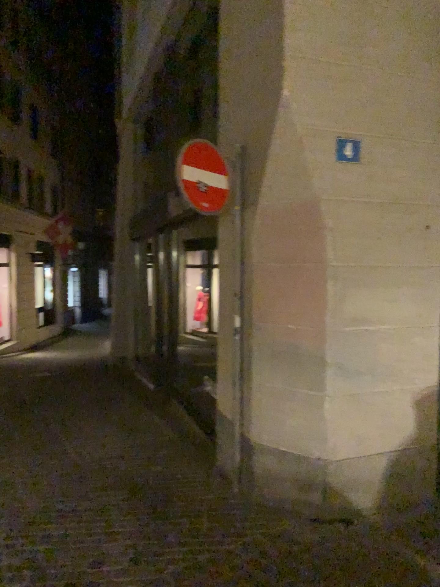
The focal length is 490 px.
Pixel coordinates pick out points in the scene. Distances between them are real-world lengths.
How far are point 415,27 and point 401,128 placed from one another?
2.41 ft

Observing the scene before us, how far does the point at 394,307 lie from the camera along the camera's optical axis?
3.46 metres

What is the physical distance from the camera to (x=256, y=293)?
11.8 feet

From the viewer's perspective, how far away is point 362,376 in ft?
11.3

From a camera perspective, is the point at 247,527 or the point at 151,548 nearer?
the point at 151,548

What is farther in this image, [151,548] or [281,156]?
[281,156]

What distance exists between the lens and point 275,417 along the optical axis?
11.5 ft

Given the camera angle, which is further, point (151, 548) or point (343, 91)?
point (343, 91)

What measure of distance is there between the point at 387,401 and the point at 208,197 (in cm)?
195

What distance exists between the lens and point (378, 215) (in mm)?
3412

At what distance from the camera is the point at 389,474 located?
3.58 meters

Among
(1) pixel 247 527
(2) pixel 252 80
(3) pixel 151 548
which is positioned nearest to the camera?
(3) pixel 151 548

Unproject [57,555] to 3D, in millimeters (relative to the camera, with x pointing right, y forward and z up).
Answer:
(-933, 2830, -1544)

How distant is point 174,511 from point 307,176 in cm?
247

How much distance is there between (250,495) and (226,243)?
6.15 ft

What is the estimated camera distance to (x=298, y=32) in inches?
122

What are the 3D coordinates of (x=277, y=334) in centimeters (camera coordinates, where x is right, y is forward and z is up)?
(41, 347, -34)

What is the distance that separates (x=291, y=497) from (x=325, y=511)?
0.25 m

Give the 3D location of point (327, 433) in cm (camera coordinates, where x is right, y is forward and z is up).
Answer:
(75, 339, -101)

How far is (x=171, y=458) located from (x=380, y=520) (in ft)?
6.49

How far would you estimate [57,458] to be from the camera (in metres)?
4.63

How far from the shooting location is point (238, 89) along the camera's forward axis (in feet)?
11.5

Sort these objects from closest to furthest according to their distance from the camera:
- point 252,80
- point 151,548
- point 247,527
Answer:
point 151,548, point 247,527, point 252,80
